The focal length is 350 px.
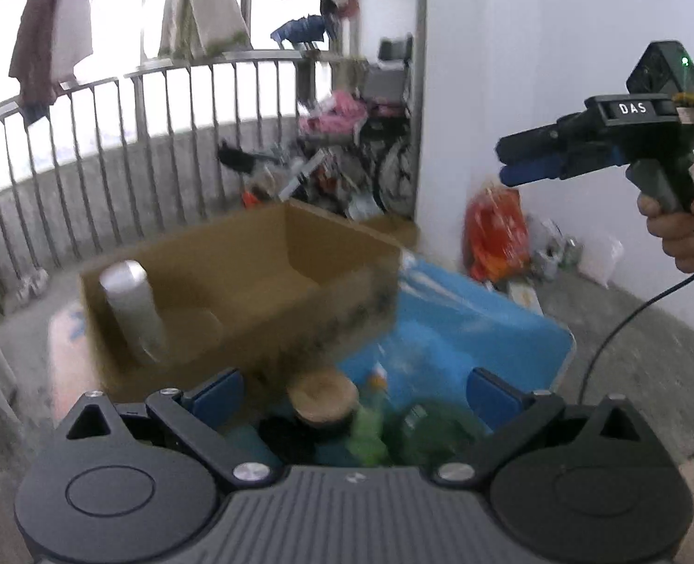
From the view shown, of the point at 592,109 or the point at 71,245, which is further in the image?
the point at 71,245

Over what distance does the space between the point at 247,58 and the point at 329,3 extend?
614mm

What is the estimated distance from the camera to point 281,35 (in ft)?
5.338

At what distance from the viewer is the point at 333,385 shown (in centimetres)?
28.2

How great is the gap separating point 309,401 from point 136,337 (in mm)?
211

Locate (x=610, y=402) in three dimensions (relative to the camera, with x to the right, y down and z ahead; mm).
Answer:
(75, 34, 73)

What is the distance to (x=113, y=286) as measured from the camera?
0.296 m

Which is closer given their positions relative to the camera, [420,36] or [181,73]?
[420,36]

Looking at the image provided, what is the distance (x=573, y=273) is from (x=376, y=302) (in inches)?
63.60

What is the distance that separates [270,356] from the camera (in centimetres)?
27.0

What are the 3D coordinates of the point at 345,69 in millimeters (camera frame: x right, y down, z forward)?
(-20, -1546, 2177)

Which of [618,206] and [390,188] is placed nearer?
[618,206]

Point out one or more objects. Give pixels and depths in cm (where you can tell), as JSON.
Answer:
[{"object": "black cable", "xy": [631, 316]}, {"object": "blue patterned mat", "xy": [468, 325], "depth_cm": 42.3}, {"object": "open cardboard box", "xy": [240, 298], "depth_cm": 47.5}, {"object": "orange bag", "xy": [496, 232], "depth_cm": 130.1}]

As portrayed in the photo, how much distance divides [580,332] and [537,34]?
1.413 metres

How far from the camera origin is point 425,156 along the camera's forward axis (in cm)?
151.9

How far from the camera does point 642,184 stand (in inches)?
7.99

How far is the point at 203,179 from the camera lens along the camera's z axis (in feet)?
6.833

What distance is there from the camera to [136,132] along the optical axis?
1.652 meters
